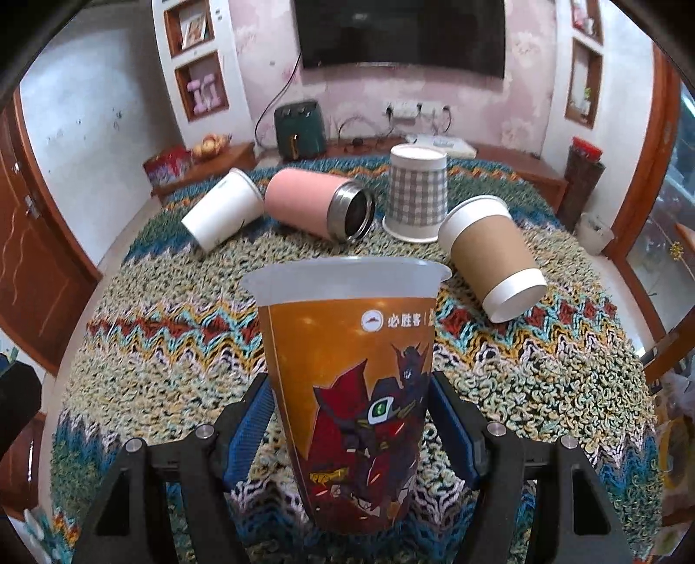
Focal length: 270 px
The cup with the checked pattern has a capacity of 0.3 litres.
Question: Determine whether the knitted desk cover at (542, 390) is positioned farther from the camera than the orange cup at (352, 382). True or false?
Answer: True

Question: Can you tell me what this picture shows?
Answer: A gripper is around an orange cup with a robot drawing, with several other cups on a colourful knitted cover behind it and a screen on the far wall.

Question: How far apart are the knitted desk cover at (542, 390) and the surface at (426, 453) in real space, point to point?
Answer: My estimate is 10.1 cm.

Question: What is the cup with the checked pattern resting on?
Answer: The colourful knitted cover

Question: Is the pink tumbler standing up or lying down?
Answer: Lying on its side

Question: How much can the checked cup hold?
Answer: 0.3 litres

